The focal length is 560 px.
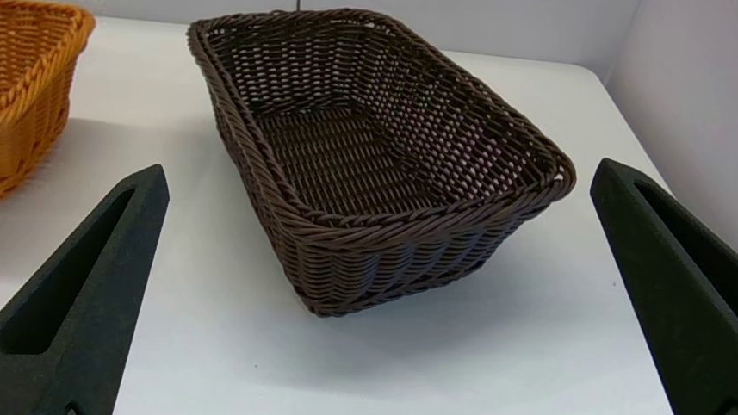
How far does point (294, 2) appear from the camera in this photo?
638 mm

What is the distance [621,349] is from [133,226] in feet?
1.080

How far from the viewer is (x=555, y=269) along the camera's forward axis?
399 millimetres

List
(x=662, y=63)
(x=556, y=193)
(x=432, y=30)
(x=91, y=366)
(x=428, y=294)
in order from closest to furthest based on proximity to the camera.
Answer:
(x=91, y=366), (x=556, y=193), (x=428, y=294), (x=662, y=63), (x=432, y=30)

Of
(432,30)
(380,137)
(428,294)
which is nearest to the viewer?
(428,294)

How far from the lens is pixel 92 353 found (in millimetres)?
80

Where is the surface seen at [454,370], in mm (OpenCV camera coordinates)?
(48, 93, 323)

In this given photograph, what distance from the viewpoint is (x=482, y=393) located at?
0.313m

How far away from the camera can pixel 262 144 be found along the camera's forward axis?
0.319m

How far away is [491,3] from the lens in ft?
2.082

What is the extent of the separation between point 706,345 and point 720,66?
19.57 inches

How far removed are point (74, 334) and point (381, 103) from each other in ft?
1.443

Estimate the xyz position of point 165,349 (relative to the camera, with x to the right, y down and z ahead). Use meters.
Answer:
(-0.116, 0.081, 0.308)

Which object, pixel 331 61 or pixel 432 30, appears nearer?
pixel 331 61

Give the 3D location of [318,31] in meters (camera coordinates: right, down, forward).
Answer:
(-0.046, -0.156, 0.490)

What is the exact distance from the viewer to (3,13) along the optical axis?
0.425 m

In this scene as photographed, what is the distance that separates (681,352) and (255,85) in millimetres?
438

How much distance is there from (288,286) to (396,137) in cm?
18.0

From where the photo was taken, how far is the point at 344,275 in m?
0.305

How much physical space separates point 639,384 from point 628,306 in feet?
0.205

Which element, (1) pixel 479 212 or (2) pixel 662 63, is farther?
(2) pixel 662 63

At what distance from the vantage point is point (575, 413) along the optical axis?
311mm

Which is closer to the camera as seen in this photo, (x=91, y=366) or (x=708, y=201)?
(x=91, y=366)
